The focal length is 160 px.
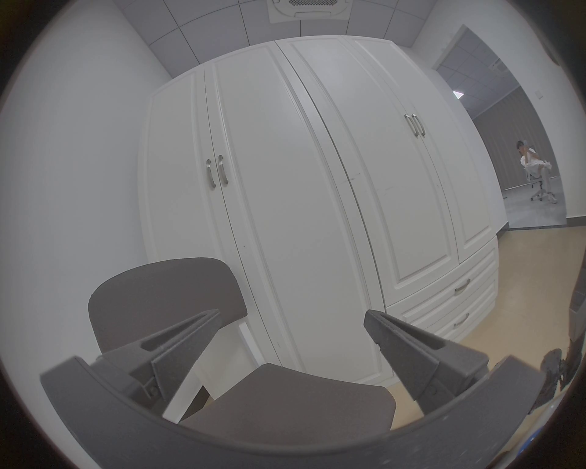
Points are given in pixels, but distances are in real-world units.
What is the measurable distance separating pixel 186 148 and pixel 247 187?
0.327 meters

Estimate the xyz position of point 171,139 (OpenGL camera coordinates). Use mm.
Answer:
(-504, 401, -498)

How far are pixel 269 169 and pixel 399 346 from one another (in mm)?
514

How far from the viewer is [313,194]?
0.475 metres

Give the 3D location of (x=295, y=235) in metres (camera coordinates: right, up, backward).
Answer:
(0.012, -0.002, -0.473)

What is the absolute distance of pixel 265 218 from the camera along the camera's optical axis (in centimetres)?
47.8

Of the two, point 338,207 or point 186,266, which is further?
point 338,207

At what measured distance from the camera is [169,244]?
1.601 feet

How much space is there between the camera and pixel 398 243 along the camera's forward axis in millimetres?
463

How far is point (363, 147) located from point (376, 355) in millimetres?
756

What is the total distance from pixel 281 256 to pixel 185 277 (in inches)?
10.61

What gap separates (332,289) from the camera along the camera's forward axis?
46.6 centimetres

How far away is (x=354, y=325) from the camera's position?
46.0cm

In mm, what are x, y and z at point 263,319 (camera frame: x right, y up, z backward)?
(-93, -275, -471)

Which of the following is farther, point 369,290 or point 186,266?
point 369,290

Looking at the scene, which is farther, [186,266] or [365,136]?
[365,136]

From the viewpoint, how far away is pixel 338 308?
18.28 inches

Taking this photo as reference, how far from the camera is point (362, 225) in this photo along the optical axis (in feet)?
1.533

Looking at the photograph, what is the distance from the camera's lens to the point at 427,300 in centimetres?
45.1

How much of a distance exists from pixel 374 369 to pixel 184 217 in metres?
0.906

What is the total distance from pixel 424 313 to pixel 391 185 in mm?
495
